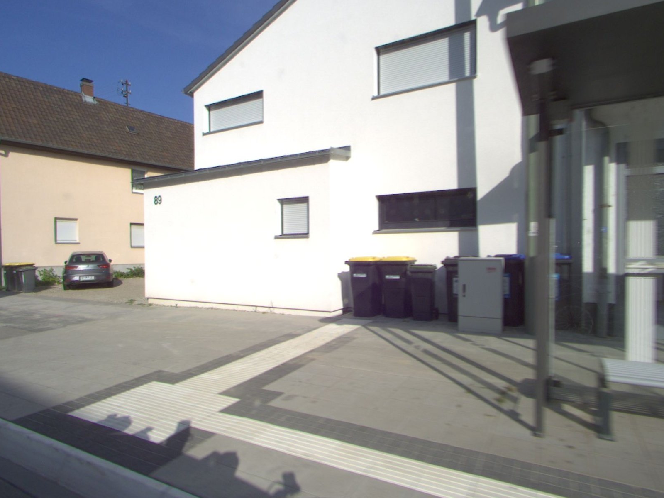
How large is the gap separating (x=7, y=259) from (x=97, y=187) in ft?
16.3

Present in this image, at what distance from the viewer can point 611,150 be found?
215 inches

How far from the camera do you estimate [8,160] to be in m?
16.9

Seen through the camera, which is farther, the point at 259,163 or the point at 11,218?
the point at 11,218

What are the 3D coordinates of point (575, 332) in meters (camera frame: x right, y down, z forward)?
(3.42, 1.13, 5.83)

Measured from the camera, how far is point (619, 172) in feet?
18.1

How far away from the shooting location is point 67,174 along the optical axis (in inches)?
738

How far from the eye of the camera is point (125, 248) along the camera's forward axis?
20.9m

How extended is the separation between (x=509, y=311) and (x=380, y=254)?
268cm

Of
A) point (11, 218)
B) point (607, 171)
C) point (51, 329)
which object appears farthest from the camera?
point (11, 218)

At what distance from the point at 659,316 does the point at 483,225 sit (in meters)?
4.12

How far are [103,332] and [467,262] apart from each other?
6.21 metres

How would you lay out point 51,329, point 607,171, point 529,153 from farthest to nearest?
point 51,329, point 529,153, point 607,171

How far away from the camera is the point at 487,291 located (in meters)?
5.94

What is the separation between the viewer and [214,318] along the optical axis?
784 centimetres

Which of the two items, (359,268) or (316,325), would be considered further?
(359,268)

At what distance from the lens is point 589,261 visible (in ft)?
18.5

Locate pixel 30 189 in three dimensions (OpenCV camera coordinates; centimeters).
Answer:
(-1331, -252, 1760)

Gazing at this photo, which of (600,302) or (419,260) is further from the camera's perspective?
(419,260)

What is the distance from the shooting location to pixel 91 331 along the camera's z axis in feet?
23.8

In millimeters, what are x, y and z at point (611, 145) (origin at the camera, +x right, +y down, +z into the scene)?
(3647, -1297, 5473)

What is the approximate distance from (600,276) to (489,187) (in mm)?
2279

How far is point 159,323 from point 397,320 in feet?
14.7
